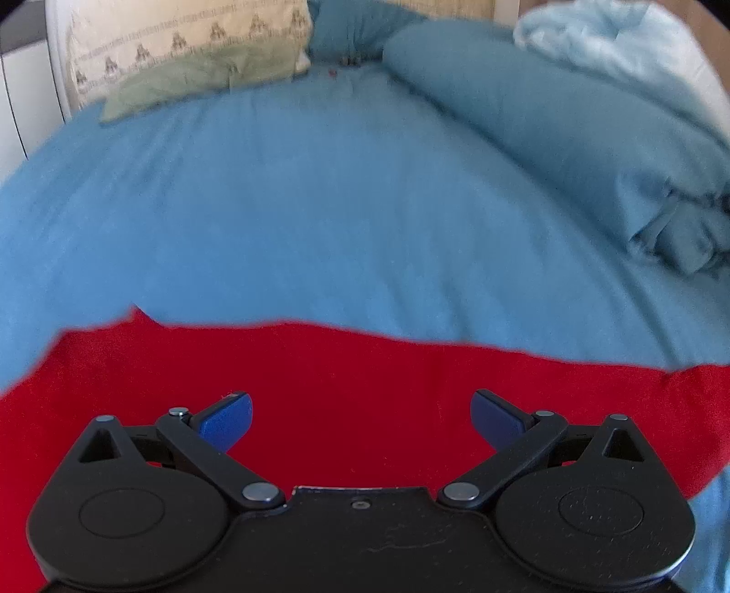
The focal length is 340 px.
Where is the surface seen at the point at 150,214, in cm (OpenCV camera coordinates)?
(-25.9, -12.7, 33.5)

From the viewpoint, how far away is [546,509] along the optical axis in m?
0.05

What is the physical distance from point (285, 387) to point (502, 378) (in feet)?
0.47

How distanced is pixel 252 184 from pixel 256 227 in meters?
0.10

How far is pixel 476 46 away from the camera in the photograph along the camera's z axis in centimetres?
45.9

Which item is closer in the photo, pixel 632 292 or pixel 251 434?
pixel 251 434

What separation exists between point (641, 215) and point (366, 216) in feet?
1.05

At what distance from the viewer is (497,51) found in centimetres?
41.8

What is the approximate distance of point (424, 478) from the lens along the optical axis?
177mm

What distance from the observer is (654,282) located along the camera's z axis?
0.28 metres

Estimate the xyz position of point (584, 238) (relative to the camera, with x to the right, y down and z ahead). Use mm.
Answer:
(253, -94, 322)

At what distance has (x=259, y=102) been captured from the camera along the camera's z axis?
2.010 ft

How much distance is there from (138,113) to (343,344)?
3.104ft

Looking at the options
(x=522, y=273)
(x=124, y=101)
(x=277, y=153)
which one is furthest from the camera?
(x=124, y=101)

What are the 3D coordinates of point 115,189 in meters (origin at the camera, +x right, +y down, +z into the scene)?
(-0.376, -0.197, 0.379)

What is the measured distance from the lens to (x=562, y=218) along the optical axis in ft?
1.12

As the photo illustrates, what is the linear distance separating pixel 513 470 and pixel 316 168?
413 mm

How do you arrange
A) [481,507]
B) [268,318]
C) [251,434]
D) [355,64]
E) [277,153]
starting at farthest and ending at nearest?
[355,64], [277,153], [268,318], [251,434], [481,507]

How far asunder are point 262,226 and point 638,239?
0.44 m

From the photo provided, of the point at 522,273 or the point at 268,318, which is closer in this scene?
the point at 268,318

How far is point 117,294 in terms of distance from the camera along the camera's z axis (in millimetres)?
253

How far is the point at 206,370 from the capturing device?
8.37 inches
